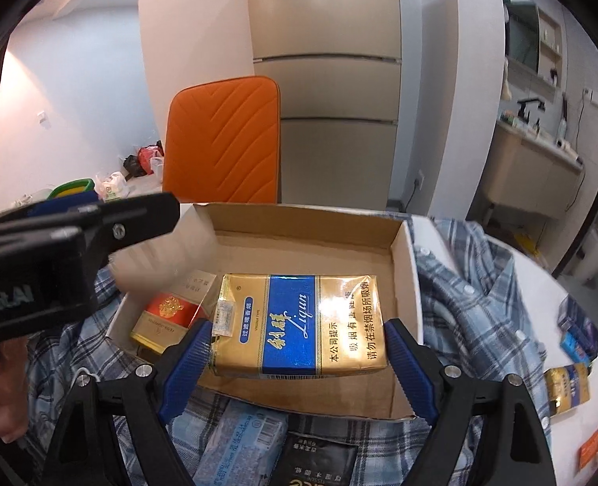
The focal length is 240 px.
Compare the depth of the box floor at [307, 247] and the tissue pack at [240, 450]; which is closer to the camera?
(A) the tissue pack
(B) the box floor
A
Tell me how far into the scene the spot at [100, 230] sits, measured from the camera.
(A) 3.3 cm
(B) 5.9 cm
B
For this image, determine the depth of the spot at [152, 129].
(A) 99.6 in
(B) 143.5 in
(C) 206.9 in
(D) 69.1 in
A
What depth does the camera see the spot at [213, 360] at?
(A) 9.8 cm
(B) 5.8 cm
A
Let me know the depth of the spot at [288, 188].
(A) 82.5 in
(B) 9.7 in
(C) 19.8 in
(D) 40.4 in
D
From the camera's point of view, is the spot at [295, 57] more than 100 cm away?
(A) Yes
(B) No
B
